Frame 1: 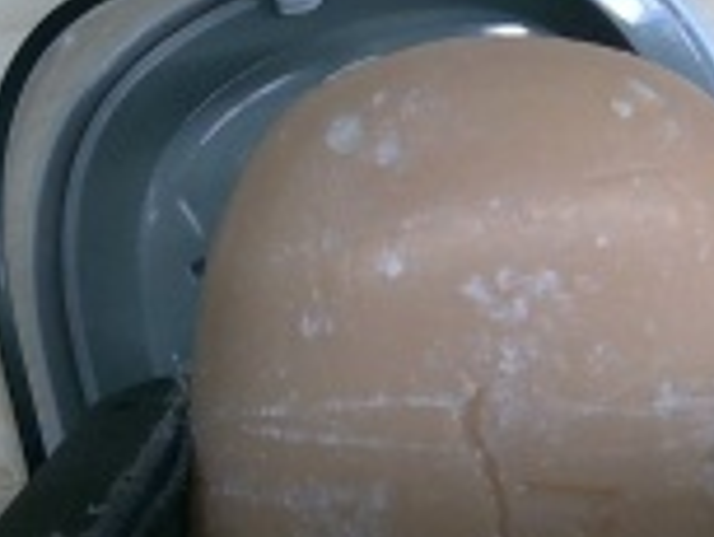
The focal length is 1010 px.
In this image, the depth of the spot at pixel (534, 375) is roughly 3.1 in.
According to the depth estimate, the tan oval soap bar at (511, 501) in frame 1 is 3.0 in from the camera.
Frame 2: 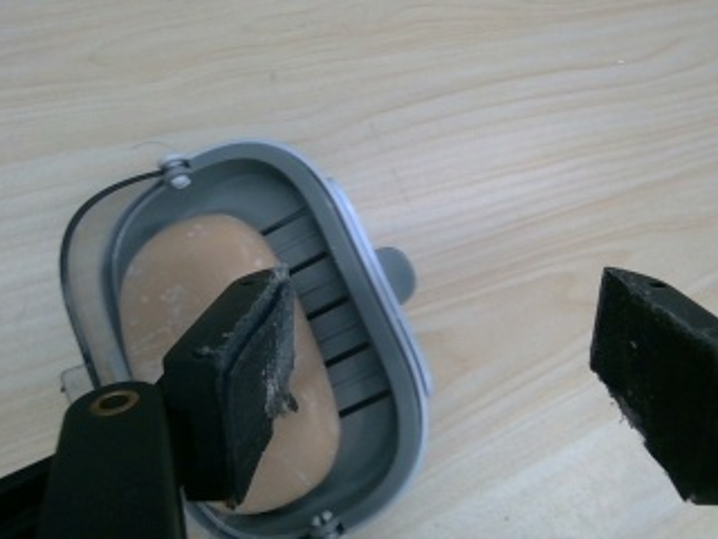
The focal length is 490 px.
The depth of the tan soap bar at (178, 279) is 5.8 in.
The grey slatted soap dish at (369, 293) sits 5.8 in from the camera.
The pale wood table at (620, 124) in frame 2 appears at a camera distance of 10.6 in.
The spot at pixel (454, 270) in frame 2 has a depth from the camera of 8.8 in.
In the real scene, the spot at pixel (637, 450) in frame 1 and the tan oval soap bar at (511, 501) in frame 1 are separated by 0.4 in, point to point.
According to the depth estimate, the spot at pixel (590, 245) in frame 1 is 3.2 in from the camera.
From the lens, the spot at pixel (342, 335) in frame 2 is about 6.2 in away.
